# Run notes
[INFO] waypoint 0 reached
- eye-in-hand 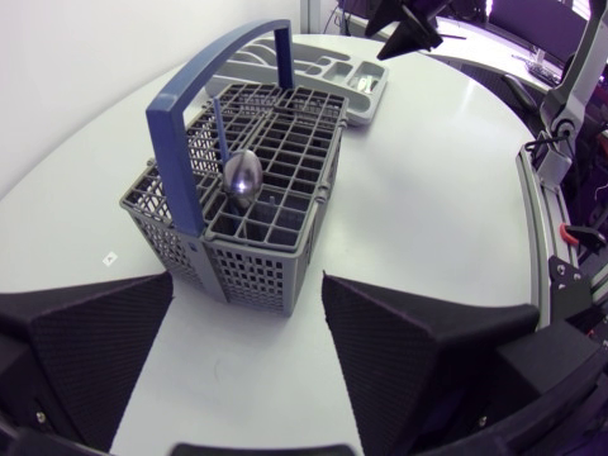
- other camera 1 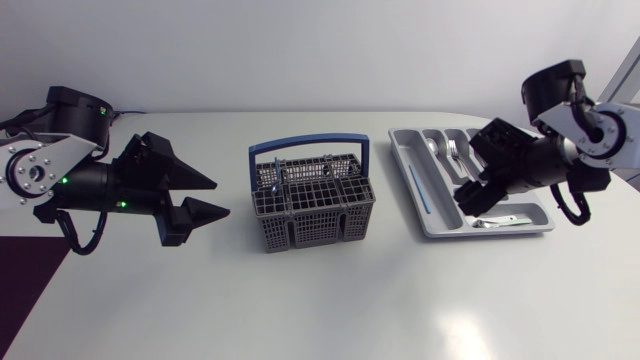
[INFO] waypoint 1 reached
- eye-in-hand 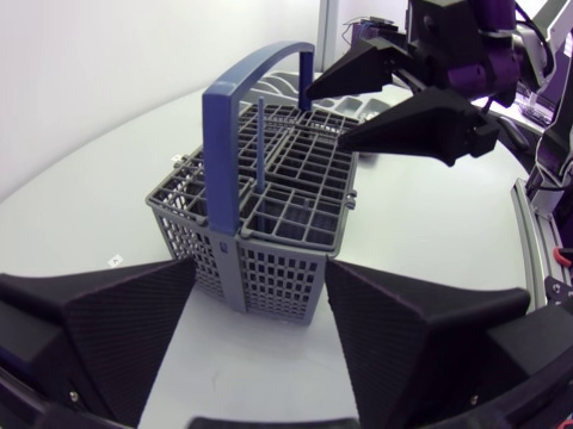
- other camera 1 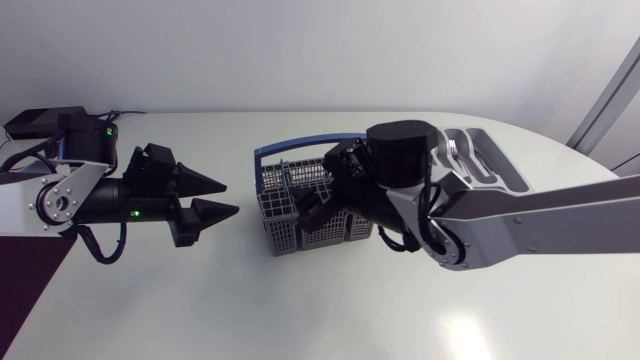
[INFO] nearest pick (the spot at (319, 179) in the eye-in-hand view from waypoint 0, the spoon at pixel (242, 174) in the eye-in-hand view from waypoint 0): spoon at pixel (242, 174) in the eye-in-hand view from waypoint 0
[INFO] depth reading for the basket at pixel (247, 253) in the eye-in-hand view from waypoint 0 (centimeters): 17.9
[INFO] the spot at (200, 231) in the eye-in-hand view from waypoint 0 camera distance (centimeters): 17.7
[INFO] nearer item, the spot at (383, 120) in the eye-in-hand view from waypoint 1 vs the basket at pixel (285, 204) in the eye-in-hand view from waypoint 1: spot at (383, 120) in the eye-in-hand view from waypoint 1
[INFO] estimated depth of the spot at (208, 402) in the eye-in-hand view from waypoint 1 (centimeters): 18.4
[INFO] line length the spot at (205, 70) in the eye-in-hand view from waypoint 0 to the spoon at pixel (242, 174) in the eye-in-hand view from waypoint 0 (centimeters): 7.1
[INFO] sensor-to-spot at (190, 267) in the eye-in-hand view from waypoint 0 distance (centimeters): 24.1
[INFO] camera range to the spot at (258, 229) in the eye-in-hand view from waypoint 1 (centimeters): 18.7
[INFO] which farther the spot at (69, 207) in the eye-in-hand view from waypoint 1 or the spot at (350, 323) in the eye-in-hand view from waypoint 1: spot at (69, 207) in the eye-in-hand view from waypoint 1
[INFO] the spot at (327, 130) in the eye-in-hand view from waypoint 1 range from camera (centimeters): 28.0
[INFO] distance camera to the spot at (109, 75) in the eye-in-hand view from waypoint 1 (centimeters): 47.6
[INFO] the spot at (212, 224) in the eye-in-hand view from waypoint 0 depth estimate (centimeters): 18.0
